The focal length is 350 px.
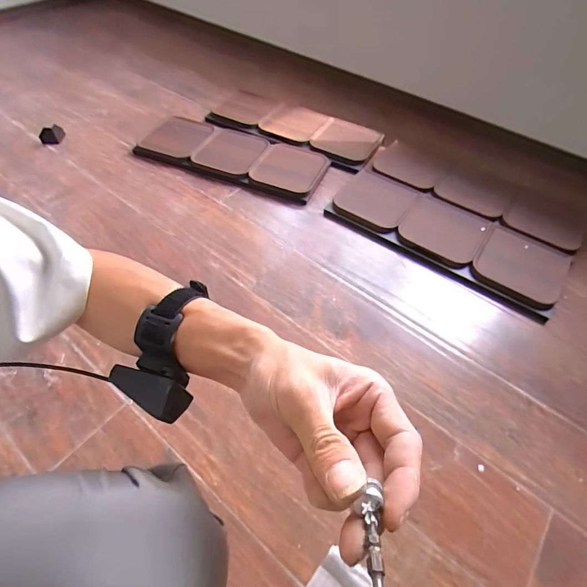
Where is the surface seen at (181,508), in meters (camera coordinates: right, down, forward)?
(-0.071, 0.136, 0.223)

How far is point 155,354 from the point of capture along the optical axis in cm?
29.3

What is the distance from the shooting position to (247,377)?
0.25 metres

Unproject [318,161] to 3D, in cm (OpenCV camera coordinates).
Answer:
(7.0, -37.6, 100.2)

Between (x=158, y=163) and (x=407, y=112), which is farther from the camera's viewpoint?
(x=407, y=112)

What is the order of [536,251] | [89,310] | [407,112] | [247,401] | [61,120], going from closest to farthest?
[247,401] < [89,310] < [536,251] < [61,120] < [407,112]

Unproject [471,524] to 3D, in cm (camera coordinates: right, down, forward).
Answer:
(27.3, 35.5, 54.1)

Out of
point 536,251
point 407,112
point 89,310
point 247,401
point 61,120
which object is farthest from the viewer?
point 407,112

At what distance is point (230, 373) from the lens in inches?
10.28

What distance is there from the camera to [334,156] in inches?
41.17

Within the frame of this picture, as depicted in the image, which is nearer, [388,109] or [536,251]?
[536,251]

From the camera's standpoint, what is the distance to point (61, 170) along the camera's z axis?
1012 millimetres

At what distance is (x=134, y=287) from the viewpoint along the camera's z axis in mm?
295

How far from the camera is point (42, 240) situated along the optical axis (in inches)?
11.47

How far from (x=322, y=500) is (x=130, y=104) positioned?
1.36 m

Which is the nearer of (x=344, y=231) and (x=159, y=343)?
(x=159, y=343)

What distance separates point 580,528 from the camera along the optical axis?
538mm

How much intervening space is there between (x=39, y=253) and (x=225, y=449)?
0.44 m

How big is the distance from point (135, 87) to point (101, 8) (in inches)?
23.54

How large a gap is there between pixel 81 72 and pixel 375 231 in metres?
1.27

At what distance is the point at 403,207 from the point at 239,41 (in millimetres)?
1132

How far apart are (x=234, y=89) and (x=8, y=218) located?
1.11 m

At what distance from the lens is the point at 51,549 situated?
19.5 centimetres
